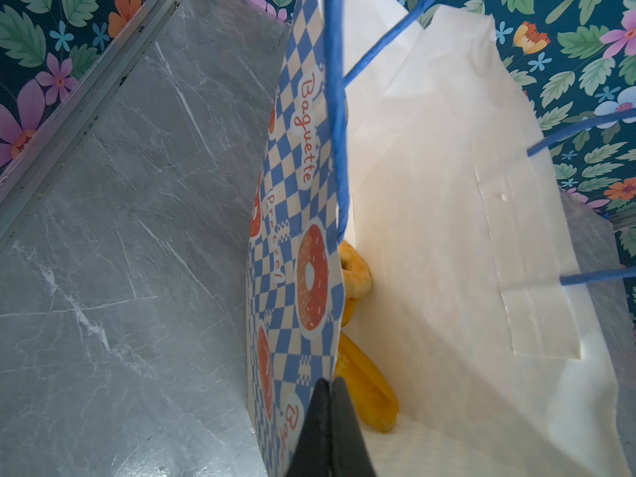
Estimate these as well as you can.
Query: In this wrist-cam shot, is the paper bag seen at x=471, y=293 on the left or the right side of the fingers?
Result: right
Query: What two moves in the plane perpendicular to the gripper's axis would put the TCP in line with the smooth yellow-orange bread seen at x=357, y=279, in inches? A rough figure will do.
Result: right: 1 inch, then down: 3 inches
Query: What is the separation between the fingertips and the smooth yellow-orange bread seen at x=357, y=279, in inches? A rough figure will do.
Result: 8 inches
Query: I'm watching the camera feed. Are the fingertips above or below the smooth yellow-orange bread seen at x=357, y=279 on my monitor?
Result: below
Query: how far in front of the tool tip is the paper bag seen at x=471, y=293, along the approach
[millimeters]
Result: 88 millimeters
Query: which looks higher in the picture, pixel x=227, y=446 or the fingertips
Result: the fingertips
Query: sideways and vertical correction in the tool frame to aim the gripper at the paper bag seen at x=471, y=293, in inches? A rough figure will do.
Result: right: 4 inches, down: 1 inch
